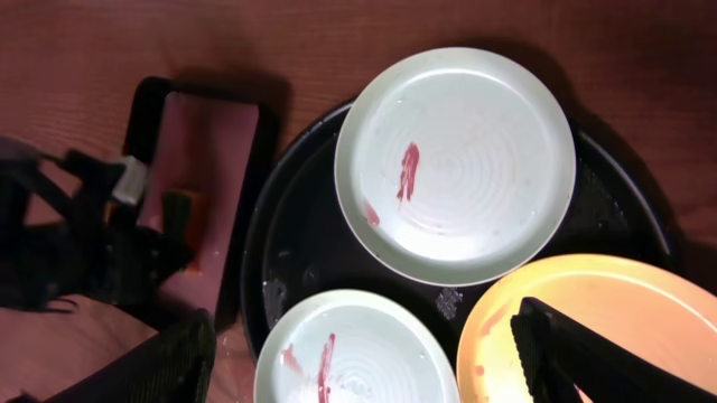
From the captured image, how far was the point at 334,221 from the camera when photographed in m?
0.351

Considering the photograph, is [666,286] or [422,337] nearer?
[666,286]

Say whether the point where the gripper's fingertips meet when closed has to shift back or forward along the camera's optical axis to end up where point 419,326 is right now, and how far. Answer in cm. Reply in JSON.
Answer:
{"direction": "forward", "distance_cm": 20.1}

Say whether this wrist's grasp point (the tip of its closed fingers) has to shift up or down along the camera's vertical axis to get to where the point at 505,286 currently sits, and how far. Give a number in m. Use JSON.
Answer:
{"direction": "down", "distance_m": 0.030}

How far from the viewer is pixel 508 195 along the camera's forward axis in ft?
0.914

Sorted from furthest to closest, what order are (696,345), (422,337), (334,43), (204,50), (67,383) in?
(67,383)
(204,50)
(334,43)
(422,337)
(696,345)

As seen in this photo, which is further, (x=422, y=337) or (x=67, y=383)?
(x=67, y=383)

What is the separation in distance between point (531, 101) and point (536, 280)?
0.429ft

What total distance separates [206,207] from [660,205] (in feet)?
1.378

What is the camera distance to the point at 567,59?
0.924 feet

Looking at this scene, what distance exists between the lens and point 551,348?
0.078 meters

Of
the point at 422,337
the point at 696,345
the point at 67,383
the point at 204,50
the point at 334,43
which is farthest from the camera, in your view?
the point at 67,383

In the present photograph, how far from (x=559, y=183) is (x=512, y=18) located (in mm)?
146

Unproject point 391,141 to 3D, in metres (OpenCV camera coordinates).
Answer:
(0.031, -0.050, 0.313)

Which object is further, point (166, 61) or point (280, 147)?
point (166, 61)

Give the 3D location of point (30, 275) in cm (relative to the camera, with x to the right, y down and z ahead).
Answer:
(-24.1, 5.6, 26.7)

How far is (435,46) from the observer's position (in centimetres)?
32.4

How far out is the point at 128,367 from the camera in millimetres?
65

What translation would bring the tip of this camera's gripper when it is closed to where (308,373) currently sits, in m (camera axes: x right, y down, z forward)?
(-0.043, 0.127, 0.244)

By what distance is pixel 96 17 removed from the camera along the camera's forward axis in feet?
1.706

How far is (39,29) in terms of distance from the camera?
576 millimetres

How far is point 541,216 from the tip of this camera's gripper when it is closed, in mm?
218

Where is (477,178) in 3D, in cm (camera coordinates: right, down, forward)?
(9.7, -1.7, 28.9)

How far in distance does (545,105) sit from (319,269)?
0.238 meters

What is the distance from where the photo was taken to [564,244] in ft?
0.899

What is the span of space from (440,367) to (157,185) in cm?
38.6

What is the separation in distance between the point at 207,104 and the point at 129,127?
0.305 feet
